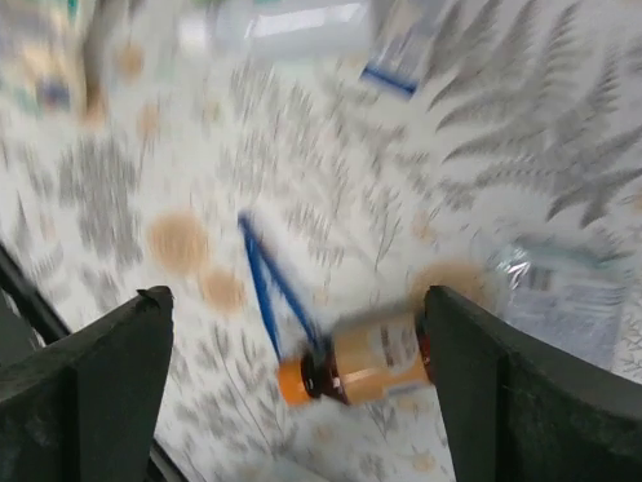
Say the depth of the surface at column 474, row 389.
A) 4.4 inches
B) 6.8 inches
A
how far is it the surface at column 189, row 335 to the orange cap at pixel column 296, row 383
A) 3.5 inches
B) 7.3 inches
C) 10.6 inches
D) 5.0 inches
A
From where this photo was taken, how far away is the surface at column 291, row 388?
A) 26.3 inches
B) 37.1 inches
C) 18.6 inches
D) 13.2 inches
D
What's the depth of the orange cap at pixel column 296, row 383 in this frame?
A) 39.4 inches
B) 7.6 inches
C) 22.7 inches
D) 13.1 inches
D
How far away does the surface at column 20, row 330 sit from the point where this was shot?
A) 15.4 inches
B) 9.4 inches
A
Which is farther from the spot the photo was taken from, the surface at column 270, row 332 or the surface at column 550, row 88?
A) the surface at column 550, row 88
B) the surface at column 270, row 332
B
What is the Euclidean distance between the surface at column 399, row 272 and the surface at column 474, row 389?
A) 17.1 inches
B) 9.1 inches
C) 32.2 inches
B
